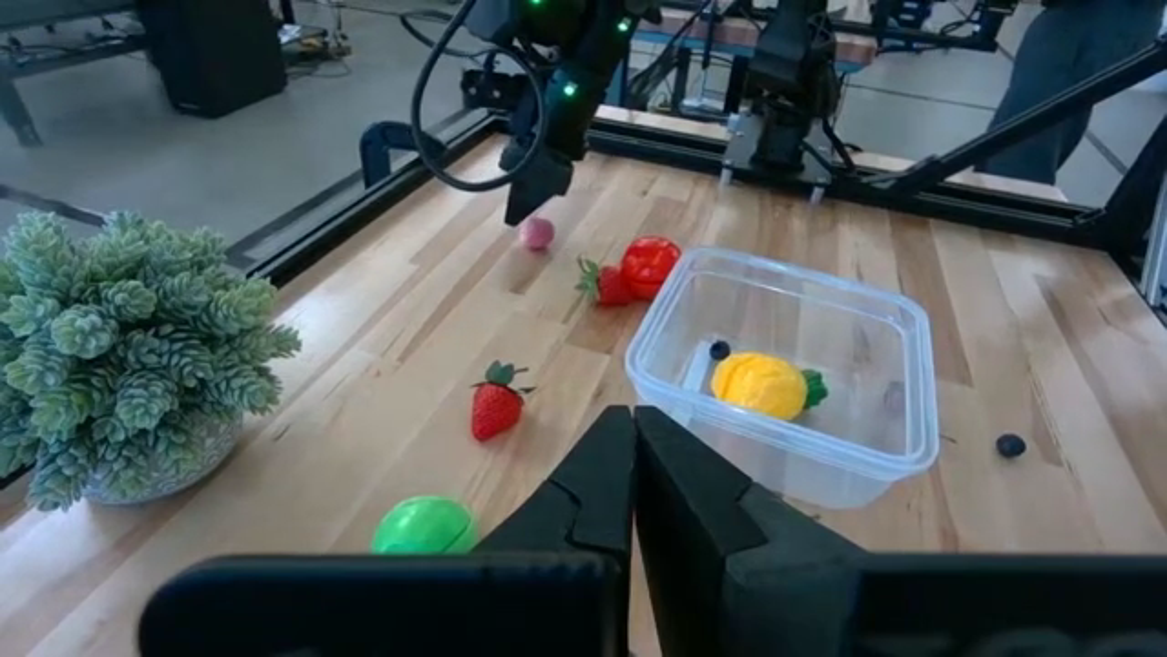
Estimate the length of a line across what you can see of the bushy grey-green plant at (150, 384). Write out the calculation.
Physical size ≈ 12.3 cm
Edge pixels: (150, 221), (150, 477)
Size in the image = 477 - 221 = 256 px
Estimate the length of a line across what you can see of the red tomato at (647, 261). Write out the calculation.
Physical size ≈ 5.1 cm
Edge pixels: (631, 289), (662, 238)
Size in the image = √((662 - 631)² + (289 - 238)²) = 60 px
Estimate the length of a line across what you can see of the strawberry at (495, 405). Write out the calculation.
Physical size ≈ 5.2 cm
Edge pixels: (480, 438), (513, 367)
Size in the image = √((513 - 480)² + (438 - 367)²) = 78 px
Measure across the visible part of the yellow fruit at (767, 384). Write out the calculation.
Physical size ≈ 7.1 cm
Edge pixels: (717, 368), (818, 401)
Size in the image = √((818 - 717)² + (401 - 368)²) = 106 px
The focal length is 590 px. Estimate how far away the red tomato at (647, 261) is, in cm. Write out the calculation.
Distance from the camera = focal length × physical size / size in the image = 590 × 5.1 / 60 = 50.1 cm
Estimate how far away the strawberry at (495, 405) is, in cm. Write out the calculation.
Distance from the camera = focal length × physical size / size in the image = 590 × 5.2 / 78 = 39.3 cm
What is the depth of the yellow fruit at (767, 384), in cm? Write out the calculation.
Distance from the camera = focal length × physical size / size in the image = 590 × 7.1 / 106 = 39.5 cm
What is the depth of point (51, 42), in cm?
318.2
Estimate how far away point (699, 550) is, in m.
0.07
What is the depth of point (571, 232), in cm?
58.5
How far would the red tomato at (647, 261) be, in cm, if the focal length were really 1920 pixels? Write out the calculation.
Distance from the camera = focal length × physical size / size in the image = 1920 × 5.1 / 60 = 163.2 cm
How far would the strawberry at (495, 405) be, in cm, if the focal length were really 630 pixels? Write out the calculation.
Distance from the camera = focal length × physical size / size in the image = 630 × 5.2 / 78 = 42.0 cm
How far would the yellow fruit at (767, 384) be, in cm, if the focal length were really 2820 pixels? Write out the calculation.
Distance from the camera = focal length × physical size / size in the image = 2820 × 7.1 / 106 = 188.9 cm
